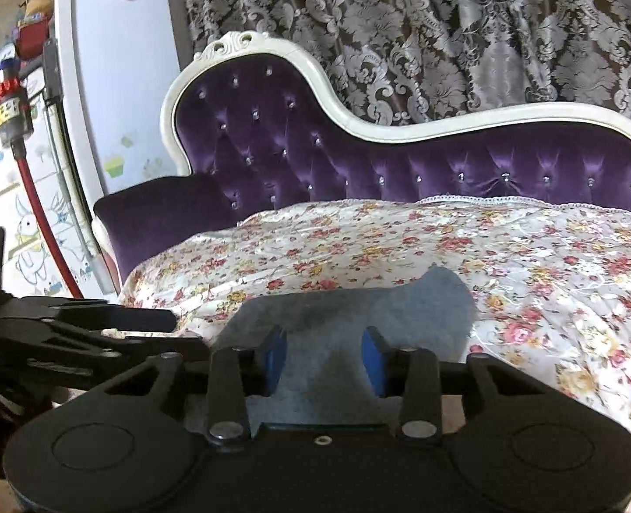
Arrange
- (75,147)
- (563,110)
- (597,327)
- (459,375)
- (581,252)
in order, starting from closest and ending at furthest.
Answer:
(459,375) → (597,327) → (581,252) → (563,110) → (75,147)

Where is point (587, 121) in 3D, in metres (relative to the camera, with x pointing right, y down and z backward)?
(0.495, -0.248, -0.401)

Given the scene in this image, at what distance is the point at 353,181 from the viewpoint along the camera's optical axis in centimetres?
74.1

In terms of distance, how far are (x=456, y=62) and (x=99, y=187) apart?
952 mm

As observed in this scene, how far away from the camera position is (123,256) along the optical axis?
0.66 m

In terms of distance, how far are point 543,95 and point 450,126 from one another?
21.1 centimetres

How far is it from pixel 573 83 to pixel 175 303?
2.667ft

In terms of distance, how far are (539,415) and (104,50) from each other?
3.712 feet

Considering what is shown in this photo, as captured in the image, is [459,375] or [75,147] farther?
[75,147]

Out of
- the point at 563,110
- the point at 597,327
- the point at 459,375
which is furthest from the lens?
the point at 563,110

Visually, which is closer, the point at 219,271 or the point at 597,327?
the point at 597,327

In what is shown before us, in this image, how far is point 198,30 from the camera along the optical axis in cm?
87.2

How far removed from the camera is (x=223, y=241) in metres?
0.66

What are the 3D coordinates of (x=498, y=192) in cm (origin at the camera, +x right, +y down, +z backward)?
(34.6, -12.3, -54.3)

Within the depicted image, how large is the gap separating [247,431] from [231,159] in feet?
2.71

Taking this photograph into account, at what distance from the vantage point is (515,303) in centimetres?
26.3

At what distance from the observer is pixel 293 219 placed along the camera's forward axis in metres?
0.69

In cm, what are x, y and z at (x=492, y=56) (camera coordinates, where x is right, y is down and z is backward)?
(33.4, -38.3, -46.9)

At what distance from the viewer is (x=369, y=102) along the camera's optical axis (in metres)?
0.69

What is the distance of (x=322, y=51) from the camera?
723 millimetres

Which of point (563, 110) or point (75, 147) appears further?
point (75, 147)

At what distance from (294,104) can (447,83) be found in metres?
0.37

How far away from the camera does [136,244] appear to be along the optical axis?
664 mm
